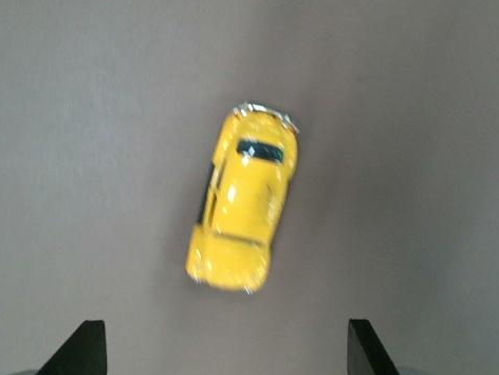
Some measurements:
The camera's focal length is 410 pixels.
Query: Width of the yellow beetle car at pixel x=256, y=148 greater than 2 cm? Format: JSON
Result: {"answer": true}
Query: Along whichever side is longest, how long is the yellow beetle car at pixel x=256, y=148? I need it in cm. Format: JSON
Result: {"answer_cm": 11}
Query: Find the depth of the yellow beetle car at pixel x=256, y=148. I need it in cm. Format: JSON
Result: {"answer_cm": 22}
